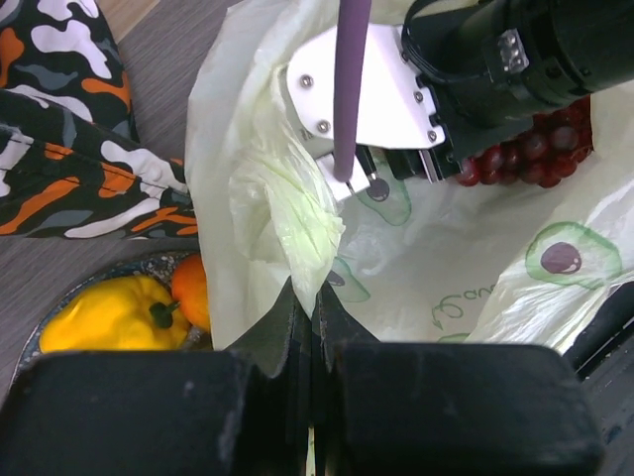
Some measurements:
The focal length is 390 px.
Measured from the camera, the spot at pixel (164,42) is 322mm away.
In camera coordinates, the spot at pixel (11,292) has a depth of 311mm.
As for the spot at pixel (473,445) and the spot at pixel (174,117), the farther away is the spot at pixel (174,117).
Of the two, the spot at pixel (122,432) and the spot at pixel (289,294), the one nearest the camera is the spot at pixel (122,432).
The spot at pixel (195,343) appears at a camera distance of 284mm.
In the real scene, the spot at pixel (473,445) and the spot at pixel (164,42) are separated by 372mm, point to point.
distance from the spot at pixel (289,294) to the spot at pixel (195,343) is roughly 190mm
